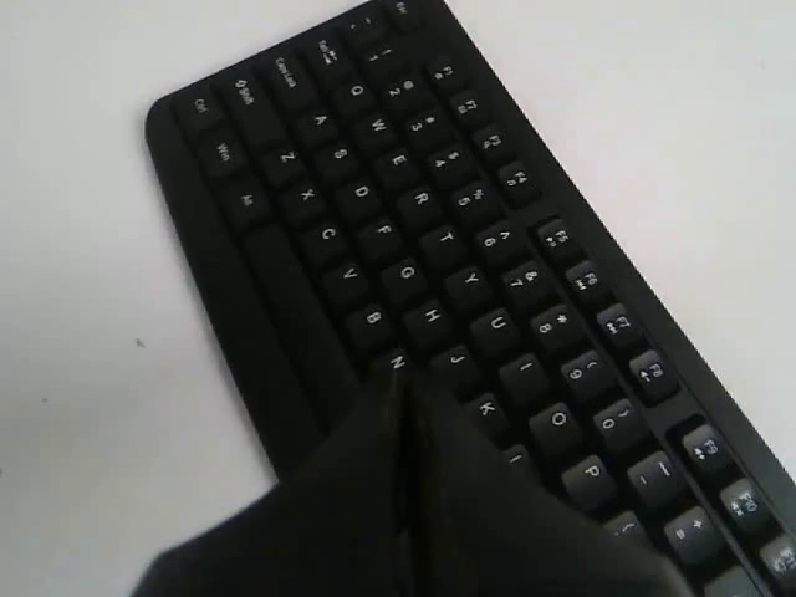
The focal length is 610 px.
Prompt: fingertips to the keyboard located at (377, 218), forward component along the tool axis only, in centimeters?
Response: The keyboard located at (377, 218) is 12.6 centimeters ahead.

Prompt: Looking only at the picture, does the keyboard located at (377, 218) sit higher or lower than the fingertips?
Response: The keyboard located at (377, 218) is higher in the picture.

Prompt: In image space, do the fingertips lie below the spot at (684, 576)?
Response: No.

